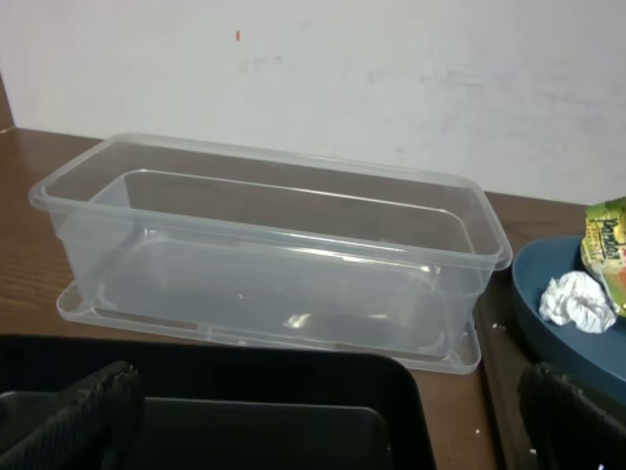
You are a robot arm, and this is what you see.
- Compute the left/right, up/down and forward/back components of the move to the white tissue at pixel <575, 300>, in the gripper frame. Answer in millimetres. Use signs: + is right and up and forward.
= 207, -132, 224
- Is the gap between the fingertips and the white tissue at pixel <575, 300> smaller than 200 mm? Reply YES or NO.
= NO
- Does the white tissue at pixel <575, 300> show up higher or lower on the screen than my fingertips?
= higher
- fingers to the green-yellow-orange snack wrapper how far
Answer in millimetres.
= 387
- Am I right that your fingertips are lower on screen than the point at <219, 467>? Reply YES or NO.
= NO
